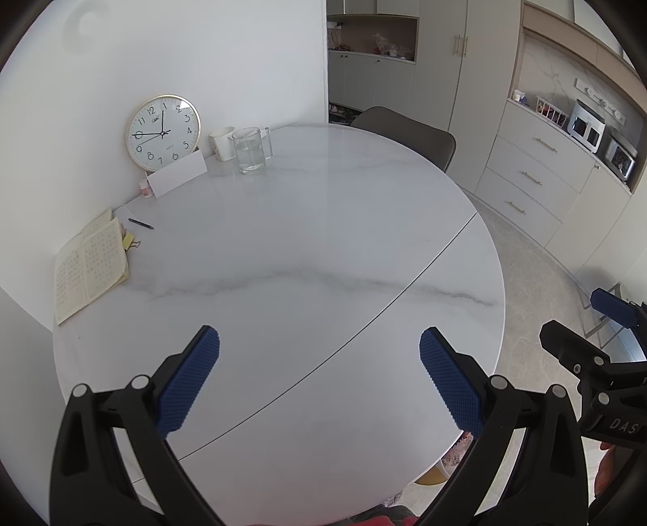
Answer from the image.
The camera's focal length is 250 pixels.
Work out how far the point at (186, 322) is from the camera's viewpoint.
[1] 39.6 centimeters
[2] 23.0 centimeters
1

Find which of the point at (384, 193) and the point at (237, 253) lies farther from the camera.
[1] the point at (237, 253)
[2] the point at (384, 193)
2

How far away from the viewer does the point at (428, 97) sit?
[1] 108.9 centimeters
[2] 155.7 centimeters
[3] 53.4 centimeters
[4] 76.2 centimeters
2

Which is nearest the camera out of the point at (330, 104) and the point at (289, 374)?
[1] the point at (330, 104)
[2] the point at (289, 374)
2

